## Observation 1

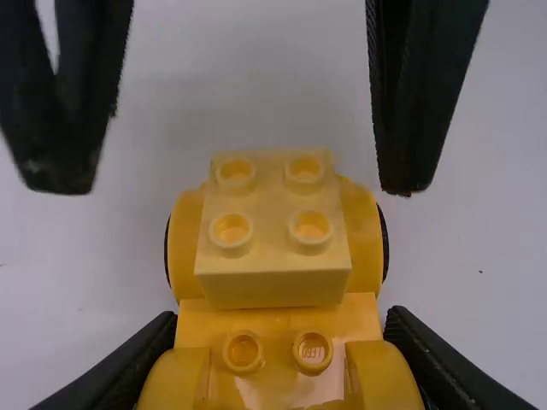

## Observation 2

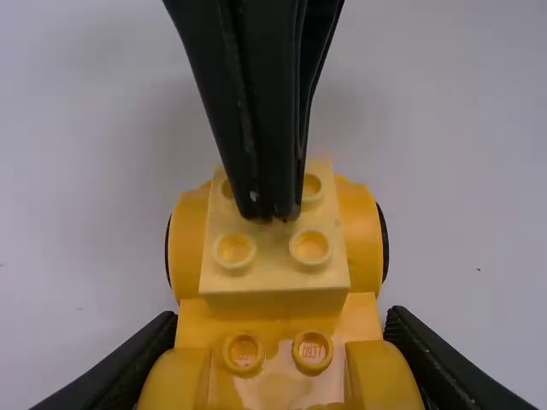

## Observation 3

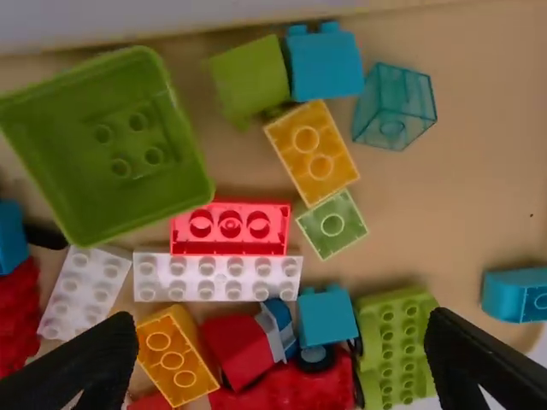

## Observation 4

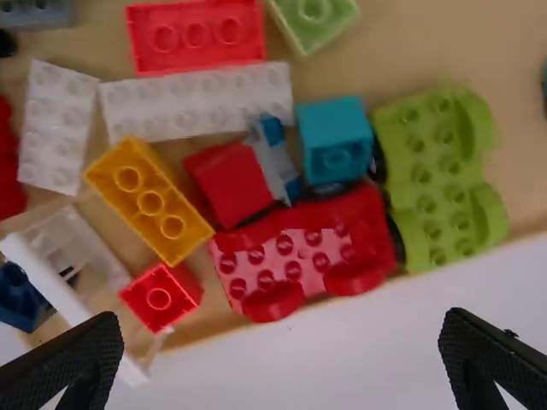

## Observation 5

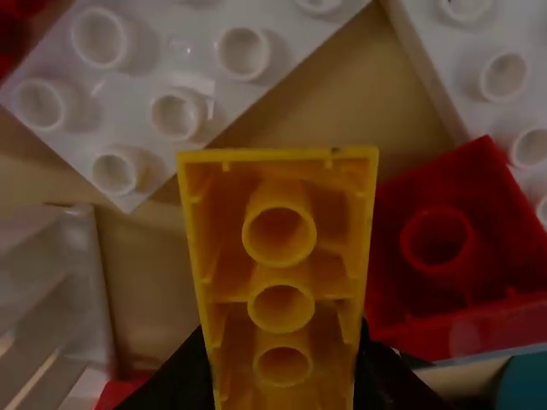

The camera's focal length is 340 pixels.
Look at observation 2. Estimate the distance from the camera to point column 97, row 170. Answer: ~13.8 cm.
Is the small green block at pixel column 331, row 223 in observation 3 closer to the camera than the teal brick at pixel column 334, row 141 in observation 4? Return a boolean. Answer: False
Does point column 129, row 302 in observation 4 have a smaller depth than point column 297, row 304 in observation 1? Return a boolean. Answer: False
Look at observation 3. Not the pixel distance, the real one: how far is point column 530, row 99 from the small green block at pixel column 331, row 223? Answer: ~14.9 cm.
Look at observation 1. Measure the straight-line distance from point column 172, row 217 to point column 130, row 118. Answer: ~9.4 cm.
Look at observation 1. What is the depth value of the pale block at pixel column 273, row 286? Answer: ~7.0 cm.
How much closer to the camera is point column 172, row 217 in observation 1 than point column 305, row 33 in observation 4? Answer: 7.4 cm.
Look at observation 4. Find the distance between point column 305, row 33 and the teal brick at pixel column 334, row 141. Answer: ~5.4 cm.
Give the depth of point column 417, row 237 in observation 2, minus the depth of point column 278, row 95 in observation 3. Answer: -3.8 cm.
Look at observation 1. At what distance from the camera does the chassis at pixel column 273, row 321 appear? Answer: ~7.7 cm.
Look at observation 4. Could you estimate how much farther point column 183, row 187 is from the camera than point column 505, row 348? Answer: ~10.9 cm.
